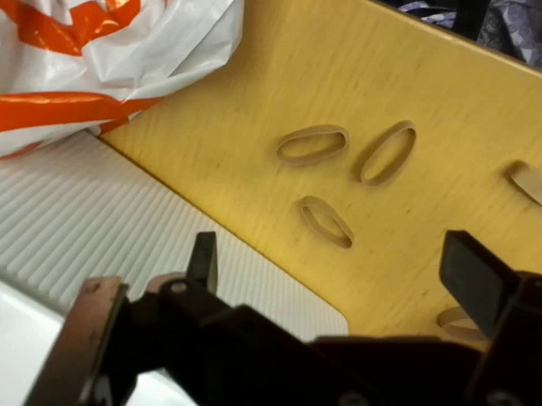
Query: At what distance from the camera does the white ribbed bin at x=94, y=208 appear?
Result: 0.286 metres
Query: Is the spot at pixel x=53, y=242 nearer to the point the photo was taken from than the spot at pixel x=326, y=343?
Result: No
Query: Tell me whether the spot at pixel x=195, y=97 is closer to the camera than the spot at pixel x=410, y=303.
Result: Yes
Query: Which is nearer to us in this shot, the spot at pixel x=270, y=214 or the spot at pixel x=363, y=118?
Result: The spot at pixel x=363, y=118
